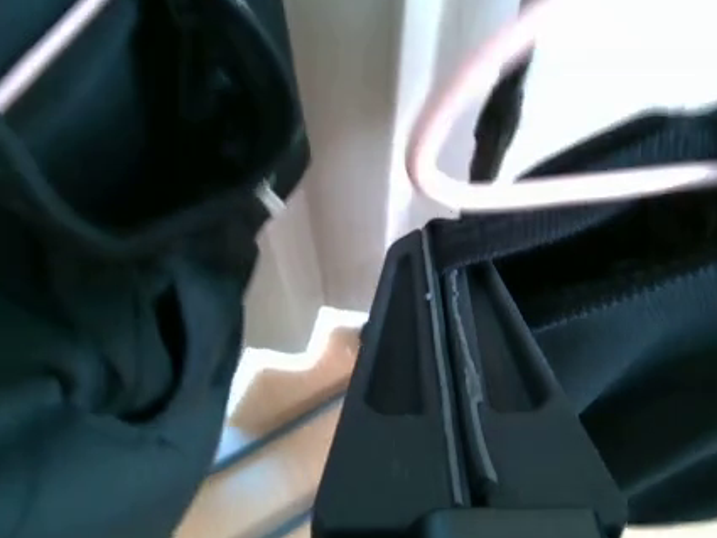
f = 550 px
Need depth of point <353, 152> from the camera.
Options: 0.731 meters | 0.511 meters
0.731 meters
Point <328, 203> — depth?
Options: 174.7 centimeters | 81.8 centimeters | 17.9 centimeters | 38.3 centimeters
81.8 centimeters
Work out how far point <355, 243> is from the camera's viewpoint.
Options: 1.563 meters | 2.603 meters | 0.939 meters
0.939 meters
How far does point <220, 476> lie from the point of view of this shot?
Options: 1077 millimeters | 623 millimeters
1077 millimeters
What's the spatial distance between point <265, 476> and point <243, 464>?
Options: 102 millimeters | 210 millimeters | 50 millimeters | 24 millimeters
50 millimeters
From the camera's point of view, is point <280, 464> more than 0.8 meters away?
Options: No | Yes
Yes
